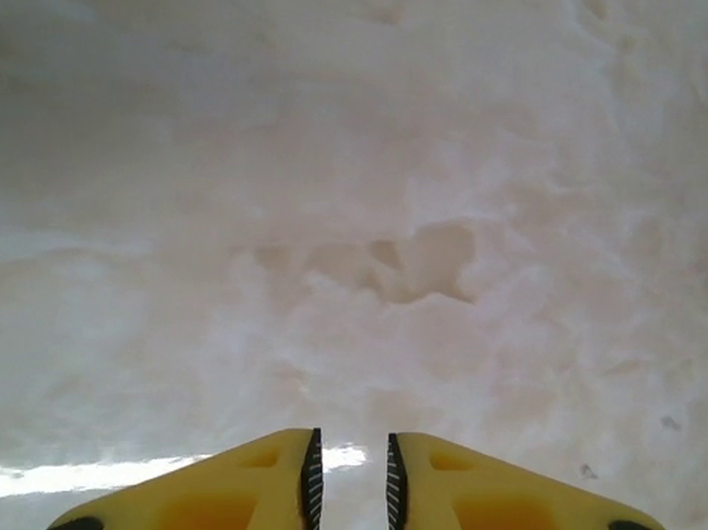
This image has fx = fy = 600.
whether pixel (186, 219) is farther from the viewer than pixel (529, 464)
No.
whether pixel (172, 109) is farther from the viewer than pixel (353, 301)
No.
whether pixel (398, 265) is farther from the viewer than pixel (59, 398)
Yes.
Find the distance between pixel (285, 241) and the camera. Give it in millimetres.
169 mm.
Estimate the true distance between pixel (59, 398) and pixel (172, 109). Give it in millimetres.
79 mm.
